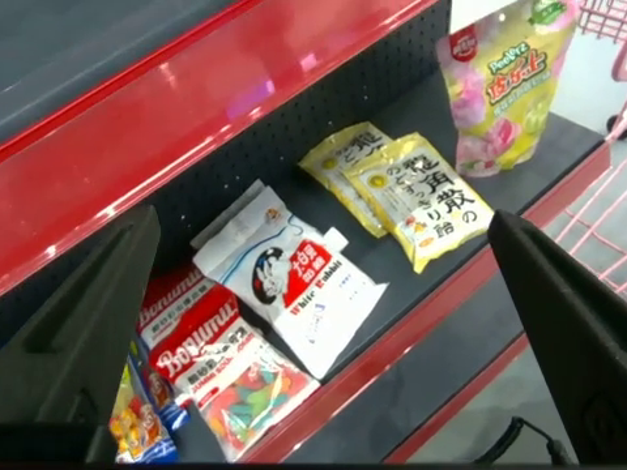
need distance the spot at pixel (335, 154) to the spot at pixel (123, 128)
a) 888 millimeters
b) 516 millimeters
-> b
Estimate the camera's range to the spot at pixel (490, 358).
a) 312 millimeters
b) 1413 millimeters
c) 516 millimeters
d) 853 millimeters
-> d
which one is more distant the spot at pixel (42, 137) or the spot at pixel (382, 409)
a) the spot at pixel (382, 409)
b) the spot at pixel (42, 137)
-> a
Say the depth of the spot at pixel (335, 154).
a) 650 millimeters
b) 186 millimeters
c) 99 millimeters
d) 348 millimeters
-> a
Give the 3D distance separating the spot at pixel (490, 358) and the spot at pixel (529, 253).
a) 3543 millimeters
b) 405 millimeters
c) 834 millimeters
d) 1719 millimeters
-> c
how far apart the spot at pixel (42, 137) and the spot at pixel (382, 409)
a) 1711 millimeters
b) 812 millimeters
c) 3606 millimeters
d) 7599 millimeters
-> b
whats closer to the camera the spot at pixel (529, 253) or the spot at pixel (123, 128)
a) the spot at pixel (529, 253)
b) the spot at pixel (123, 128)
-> a
